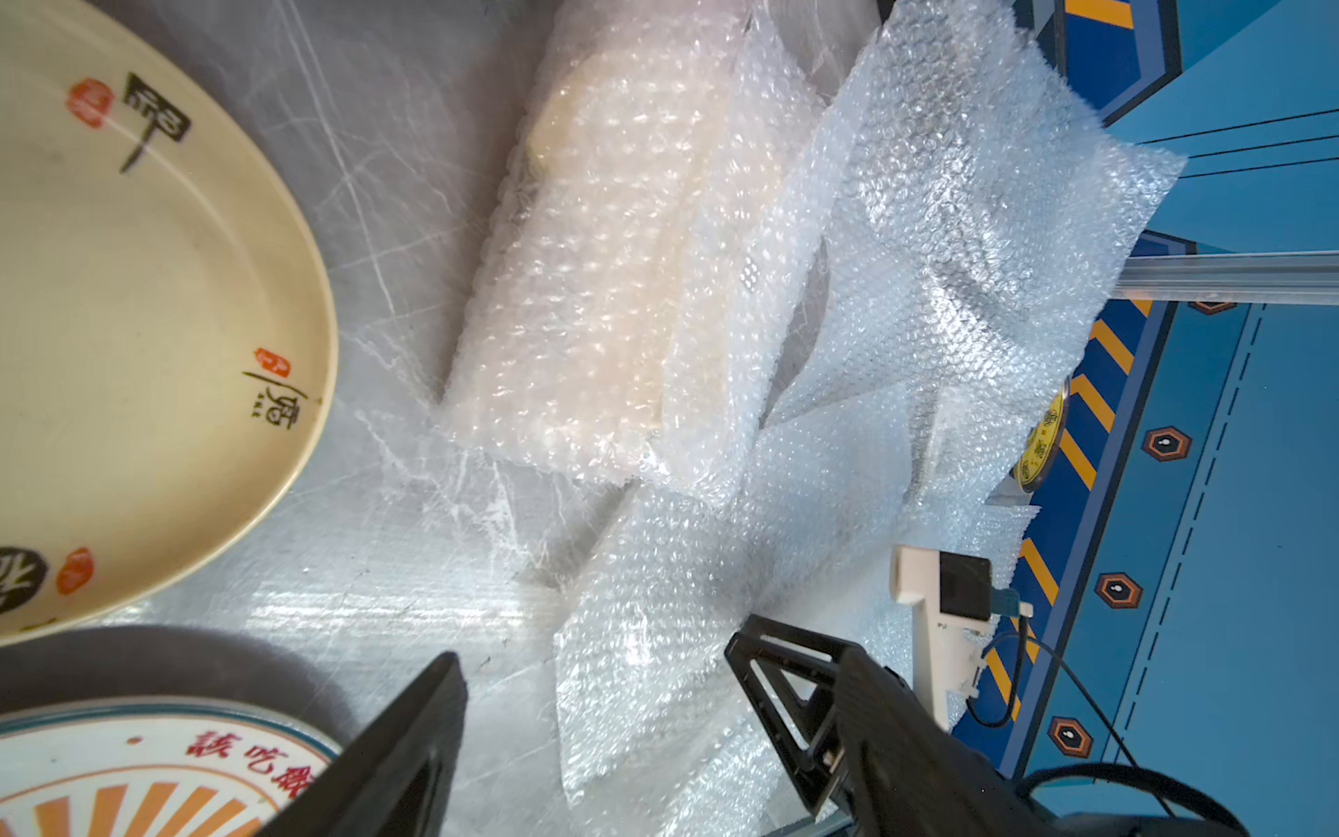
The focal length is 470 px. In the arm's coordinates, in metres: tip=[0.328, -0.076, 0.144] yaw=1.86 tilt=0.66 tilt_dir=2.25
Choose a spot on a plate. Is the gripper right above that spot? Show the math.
Plate: at (169, 335)
Spot straight below the gripper: (473, 477)
Gap right in the picture ≈ -0.081 m
Gap up in the picture ≈ 0.060 m
Picture right, in the arm's axes = (cos(yaw), sin(yaw)) = (cos(1.86), sin(1.86)) = (-0.285, 0.958)
Picture up, in the arm's axes = (-sin(yaw), cos(yaw)) = (-0.958, -0.285)
Move = gap right × picture right + gap up × picture up = -0.081 × (-0.285, 0.958) + 0.060 × (-0.958, -0.285) = (-0.034, -0.095) m
Target = tip + move = (0.328, -0.076) + (-0.034, -0.095) = (0.294, -0.171) m
Length of the move = √((-0.034)² + (-0.095)²) = 0.101 m
Lined up (within 0.02 m)? 0.101 ≥ 0.02, so no
